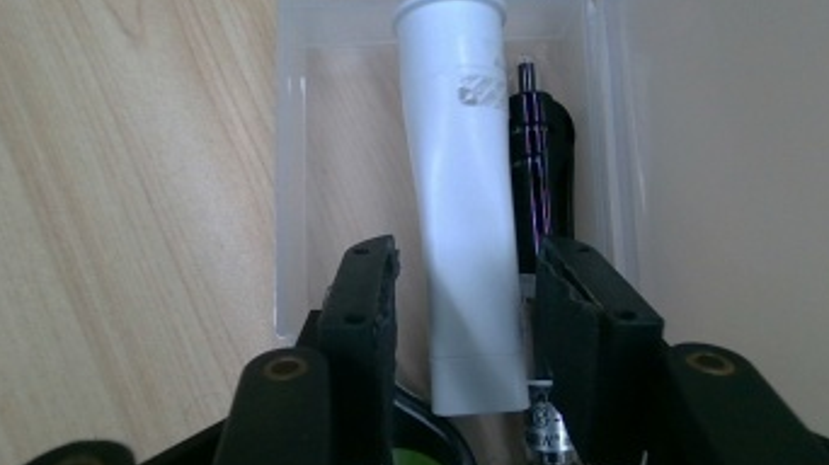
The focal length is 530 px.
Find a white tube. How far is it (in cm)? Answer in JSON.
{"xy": [452, 18], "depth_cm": 11.0}
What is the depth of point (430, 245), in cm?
9.4
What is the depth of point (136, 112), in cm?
13.7
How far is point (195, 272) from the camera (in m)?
0.132
